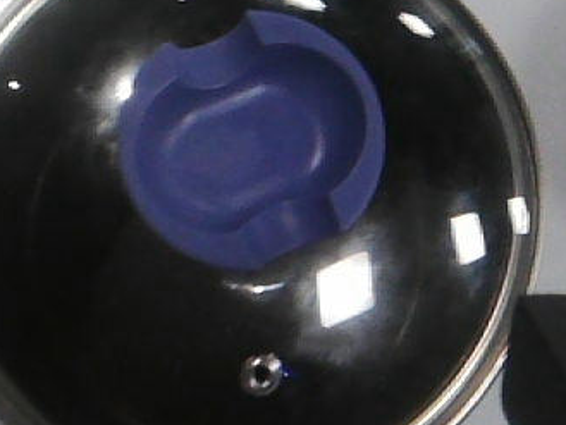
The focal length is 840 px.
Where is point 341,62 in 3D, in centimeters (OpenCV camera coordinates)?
(1.4, -3.5, 19.8)

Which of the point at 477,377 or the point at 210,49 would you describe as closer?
the point at 210,49

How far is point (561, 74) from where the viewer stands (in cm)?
35.4

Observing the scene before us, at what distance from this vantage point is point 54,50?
24.2 cm

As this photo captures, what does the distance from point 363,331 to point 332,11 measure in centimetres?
9.6

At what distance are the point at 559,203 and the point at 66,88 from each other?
0.204 metres

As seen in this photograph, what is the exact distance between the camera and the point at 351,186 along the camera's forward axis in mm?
194

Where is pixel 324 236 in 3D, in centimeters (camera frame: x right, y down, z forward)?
(0.9, 0.5, 19.3)

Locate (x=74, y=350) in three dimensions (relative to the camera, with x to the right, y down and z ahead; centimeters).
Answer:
(-5.5, 3.6, 22.5)

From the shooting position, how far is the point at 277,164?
19.6 centimetres

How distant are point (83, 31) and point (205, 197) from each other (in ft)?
0.272

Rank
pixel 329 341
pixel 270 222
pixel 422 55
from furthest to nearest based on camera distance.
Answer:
1. pixel 422 55
2. pixel 329 341
3. pixel 270 222

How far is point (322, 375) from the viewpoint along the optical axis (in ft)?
0.751

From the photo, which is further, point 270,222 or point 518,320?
point 270,222

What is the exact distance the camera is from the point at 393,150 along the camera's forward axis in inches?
9.65

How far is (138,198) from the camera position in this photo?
0.187 m

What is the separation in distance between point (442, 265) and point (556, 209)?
0.395ft

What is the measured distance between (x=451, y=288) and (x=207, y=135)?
0.088m

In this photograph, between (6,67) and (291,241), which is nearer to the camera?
(291,241)

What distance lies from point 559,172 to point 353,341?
6.11 inches

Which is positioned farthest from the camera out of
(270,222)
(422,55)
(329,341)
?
(422,55)

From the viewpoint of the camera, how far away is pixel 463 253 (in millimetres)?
243

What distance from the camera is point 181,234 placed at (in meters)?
0.186
